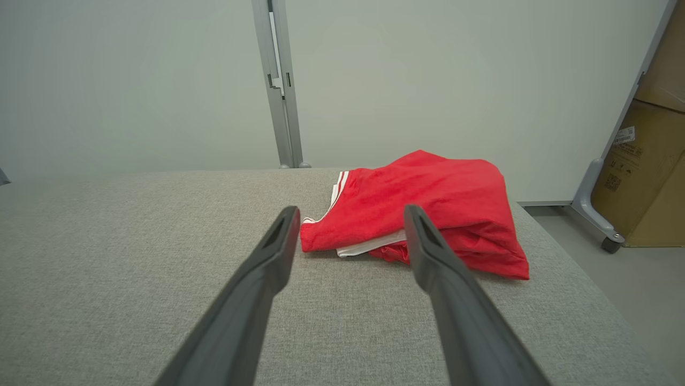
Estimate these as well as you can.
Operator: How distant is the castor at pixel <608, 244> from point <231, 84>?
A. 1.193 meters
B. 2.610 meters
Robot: A
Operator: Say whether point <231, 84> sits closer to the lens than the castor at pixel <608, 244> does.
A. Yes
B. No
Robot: A
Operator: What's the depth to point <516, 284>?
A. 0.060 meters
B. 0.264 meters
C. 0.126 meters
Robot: B
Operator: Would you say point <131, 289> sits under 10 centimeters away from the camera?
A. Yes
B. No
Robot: B
